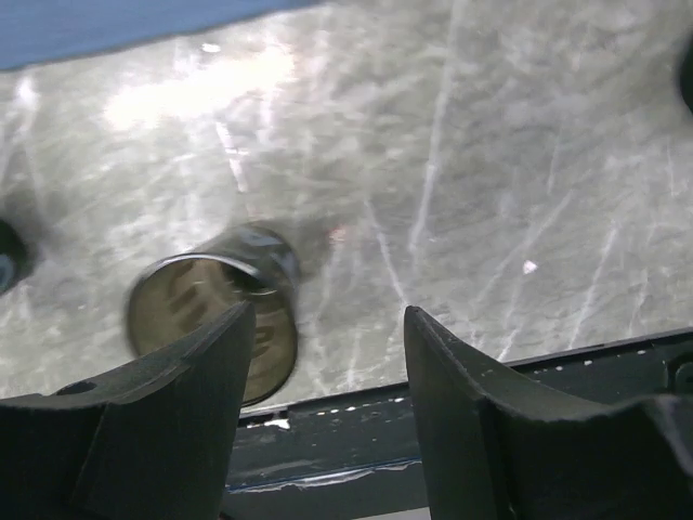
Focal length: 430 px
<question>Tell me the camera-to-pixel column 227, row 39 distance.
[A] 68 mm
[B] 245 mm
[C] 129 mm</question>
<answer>[B] 245 mm</answer>
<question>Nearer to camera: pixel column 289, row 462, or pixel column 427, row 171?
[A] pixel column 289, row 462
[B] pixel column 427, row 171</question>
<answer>[B] pixel column 427, row 171</answer>
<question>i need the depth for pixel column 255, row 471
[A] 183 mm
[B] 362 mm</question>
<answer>[B] 362 mm</answer>
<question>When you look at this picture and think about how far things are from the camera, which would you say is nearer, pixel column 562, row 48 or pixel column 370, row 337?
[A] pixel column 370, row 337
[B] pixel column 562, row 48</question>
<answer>[B] pixel column 562, row 48</answer>
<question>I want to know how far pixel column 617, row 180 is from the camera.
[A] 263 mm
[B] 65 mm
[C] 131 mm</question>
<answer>[A] 263 mm</answer>
